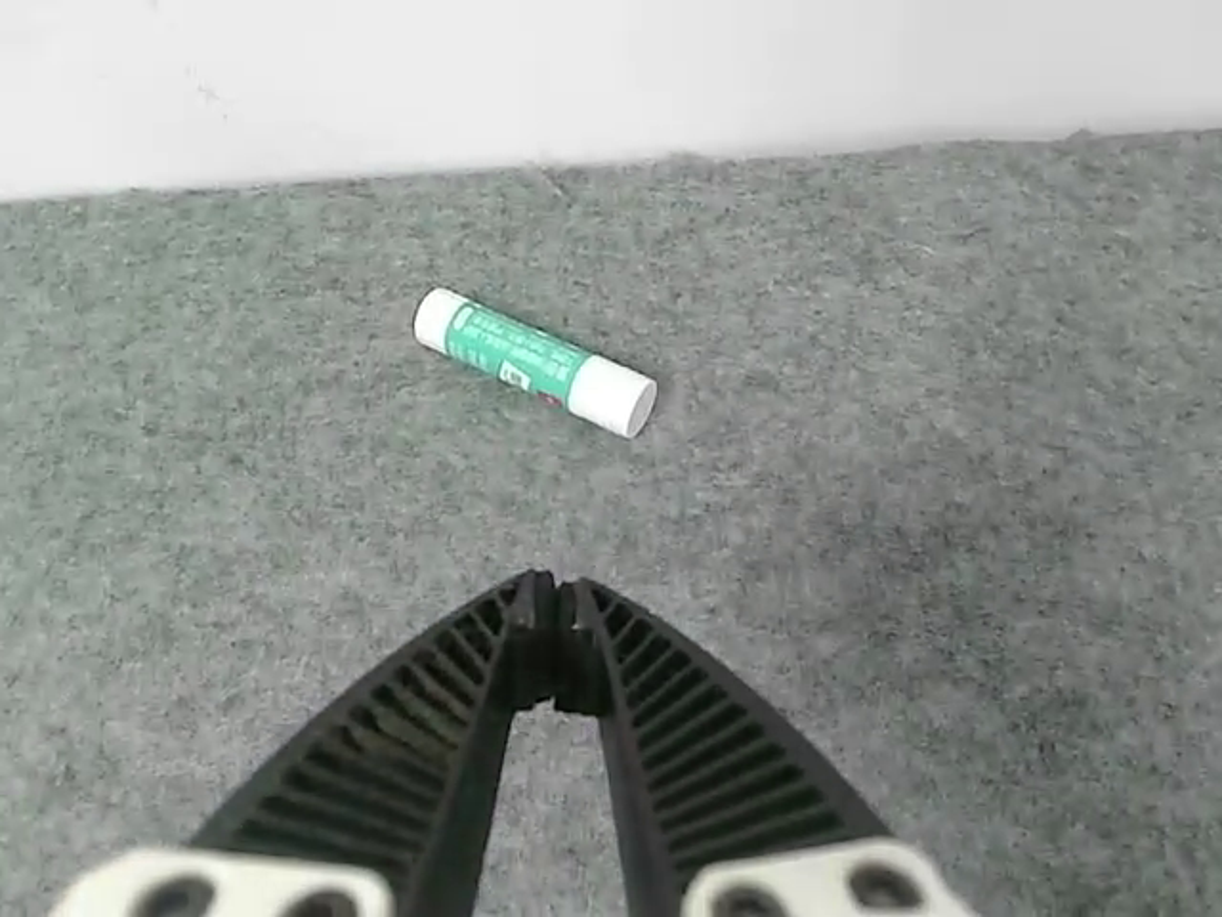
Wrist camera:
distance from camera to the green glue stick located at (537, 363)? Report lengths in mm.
279 millimeters
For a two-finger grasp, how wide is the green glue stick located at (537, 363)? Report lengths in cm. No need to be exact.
2 centimeters
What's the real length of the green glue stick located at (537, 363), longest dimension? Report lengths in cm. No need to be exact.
9 centimeters
